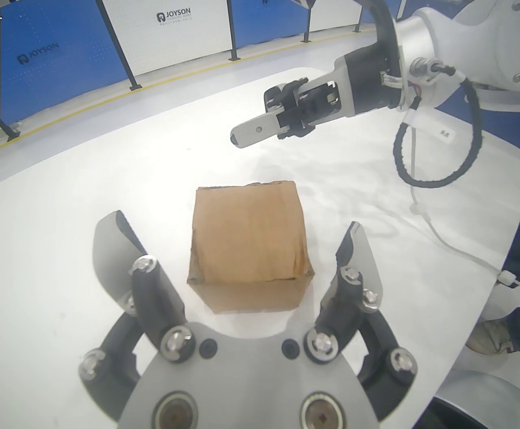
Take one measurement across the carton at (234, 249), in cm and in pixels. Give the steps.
Actual span ≈ 7.6 cm
Opposite edges: (190, 253), (307, 244)
Span in the image = sqrt((307 - 190)^2 + (253 - 244)^2) = 117 px
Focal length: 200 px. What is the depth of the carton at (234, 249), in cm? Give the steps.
Distance from the camera = focal length * actual span / span in the image = 200 * 7.6 / 117 = 13.0 cm
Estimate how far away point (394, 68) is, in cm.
14.5
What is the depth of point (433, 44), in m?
0.126
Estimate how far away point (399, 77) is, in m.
0.145
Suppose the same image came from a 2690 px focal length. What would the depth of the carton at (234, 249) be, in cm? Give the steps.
Distance from the camera = focal length * actual span / span in the image = 2690 * 7.6 / 117 = 174.7 cm
